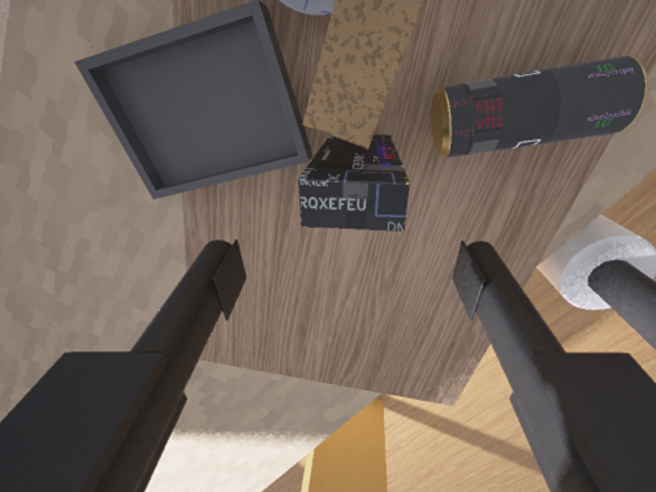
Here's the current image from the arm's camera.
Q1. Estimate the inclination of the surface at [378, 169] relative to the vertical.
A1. approximately 0°

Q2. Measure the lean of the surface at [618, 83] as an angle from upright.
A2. approximately 64°

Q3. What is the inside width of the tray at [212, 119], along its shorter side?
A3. approximately 10.3 cm

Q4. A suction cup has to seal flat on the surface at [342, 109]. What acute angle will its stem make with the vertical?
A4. approximately 0°

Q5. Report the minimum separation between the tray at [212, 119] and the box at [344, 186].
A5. approximately 1.7 cm

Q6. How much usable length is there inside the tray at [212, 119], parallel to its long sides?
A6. approximately 14.1 cm

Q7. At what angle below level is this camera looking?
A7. approximately 59°

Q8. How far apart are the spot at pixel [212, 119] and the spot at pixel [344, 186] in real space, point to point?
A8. approximately 18.4 cm

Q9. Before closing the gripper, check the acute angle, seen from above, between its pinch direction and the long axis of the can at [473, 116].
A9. approximately 10°

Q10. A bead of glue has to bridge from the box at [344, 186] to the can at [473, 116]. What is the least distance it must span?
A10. approximately 3.6 cm

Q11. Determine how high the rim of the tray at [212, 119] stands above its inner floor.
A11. approximately 1.4 cm

